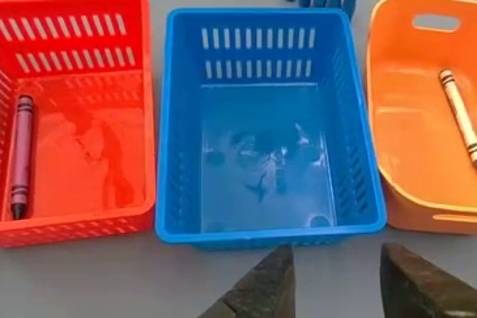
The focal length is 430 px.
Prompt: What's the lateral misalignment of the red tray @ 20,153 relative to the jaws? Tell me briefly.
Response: Just about 18.1 centimetres to the left.

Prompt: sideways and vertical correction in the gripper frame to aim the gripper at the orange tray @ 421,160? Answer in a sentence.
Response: Move the gripper 7.5 centimetres to the right and 2.2 centimetres down.

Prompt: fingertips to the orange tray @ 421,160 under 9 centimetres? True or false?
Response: false

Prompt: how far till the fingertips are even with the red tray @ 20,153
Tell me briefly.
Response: About 15.7 centimetres along the axis.

